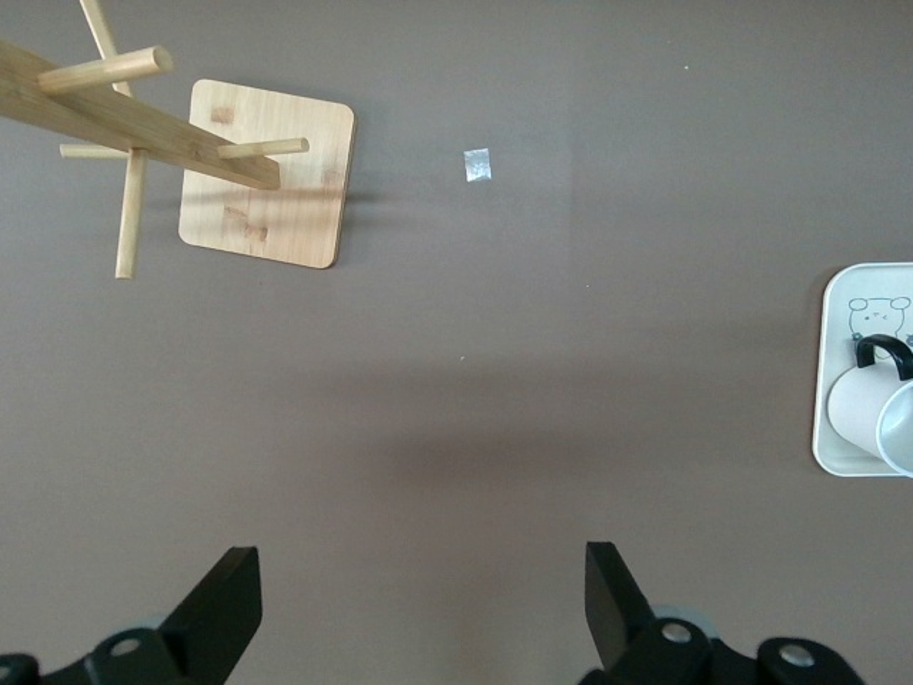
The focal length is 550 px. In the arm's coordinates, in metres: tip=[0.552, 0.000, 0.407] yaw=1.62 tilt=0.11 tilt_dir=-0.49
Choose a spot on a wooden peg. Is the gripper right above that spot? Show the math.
Wooden peg: pixel (153, 60)
Going straight down, the gripper lands at: (473, 336)
Error right in the picture ≈ -0.114 m
Error up in the picture ≈ 0.167 m
Picture right, in the arm's axes = (cos(yaw), sin(yaw)) = (cos(1.62), sin(1.62)) = (-0.049, 0.999)
Picture up, in the arm's axes = (-sin(yaw), cos(yaw)) = (-0.999, -0.049)
Move = error right × picture right + error up × picture up = -0.114 × (-0.049, 0.999) + 0.167 × (-0.999, -0.049) = (-0.161, -0.122) m
Goal = tip + move = (0.552, 0.000) + (-0.161, -0.122) = (0.391, -0.122) m
Length of the move = √((-0.161)² + (-0.122)²) = 0.202 m
Lined up (within 0.02 m)? 0.202 ≥ 0.02, so no
